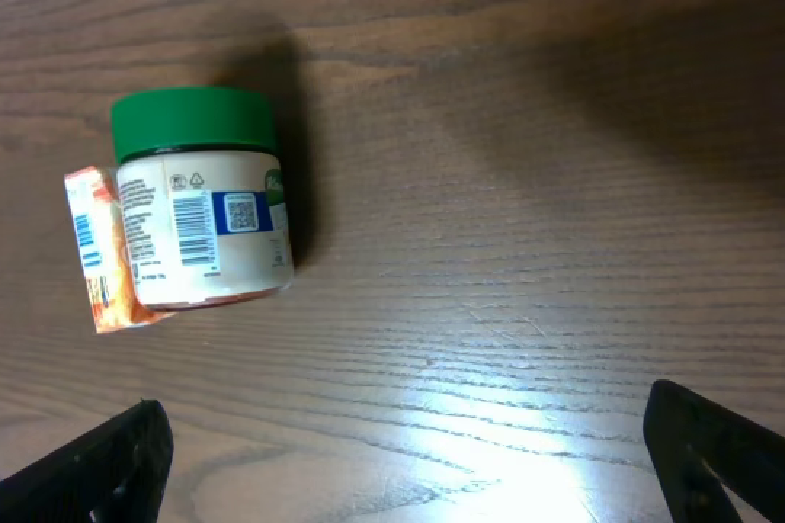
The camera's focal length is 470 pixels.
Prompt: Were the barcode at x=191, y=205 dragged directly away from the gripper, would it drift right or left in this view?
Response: left

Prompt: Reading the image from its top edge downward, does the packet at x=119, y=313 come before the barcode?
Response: no

